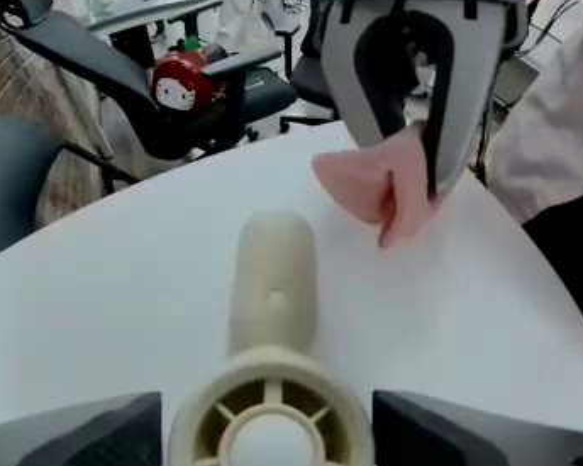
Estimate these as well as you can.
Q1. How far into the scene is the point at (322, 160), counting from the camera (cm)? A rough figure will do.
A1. Approximately 11 centimeters.

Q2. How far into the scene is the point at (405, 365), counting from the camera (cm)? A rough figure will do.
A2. Approximately 12 centimeters.

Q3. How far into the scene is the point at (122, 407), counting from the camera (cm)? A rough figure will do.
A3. Approximately 5 centimeters.

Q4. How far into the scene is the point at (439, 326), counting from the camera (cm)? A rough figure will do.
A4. Approximately 14 centimeters.

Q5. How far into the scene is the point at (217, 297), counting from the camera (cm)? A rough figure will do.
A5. Approximately 14 centimeters.

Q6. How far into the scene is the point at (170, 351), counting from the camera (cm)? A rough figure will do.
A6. Approximately 12 centimeters.

